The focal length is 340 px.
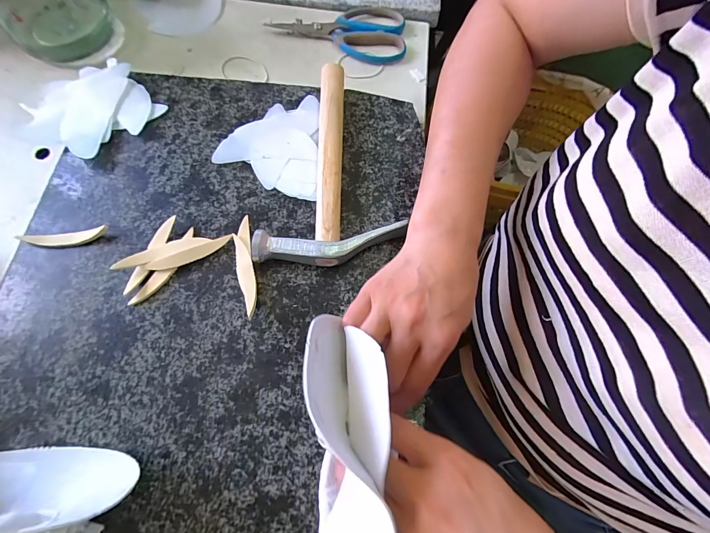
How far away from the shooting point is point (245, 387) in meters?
0.279

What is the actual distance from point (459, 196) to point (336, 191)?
0.120 m

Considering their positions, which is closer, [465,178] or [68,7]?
[465,178]

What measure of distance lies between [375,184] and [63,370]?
1.059 ft

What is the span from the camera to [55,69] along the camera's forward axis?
1.357ft

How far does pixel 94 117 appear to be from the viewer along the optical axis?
14.29 inches

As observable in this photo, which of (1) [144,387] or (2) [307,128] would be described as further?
(2) [307,128]

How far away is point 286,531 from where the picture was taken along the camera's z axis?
0.803 feet

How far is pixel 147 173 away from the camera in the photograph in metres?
0.349

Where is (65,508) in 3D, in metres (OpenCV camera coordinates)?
(-0.194, 0.162, 0.226)

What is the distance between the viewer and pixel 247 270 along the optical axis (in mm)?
309

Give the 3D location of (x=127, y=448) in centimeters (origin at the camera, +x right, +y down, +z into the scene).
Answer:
(-17.6, 14.1, 26.0)

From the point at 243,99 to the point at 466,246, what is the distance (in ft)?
1.011

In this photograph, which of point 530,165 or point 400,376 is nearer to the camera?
point 400,376

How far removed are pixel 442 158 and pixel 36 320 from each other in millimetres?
372

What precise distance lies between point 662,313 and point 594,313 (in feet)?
0.126

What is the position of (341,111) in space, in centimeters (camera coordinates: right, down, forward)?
(-1.5, -17.0, 36.9)

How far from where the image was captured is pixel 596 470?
0.256 m

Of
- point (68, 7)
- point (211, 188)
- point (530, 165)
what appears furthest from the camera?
point (530, 165)

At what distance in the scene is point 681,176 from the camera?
165mm

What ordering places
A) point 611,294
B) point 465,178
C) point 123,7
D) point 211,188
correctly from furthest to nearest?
point 123,7 > point 211,188 > point 465,178 > point 611,294

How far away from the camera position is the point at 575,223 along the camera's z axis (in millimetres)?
222

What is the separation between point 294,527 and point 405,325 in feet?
0.562
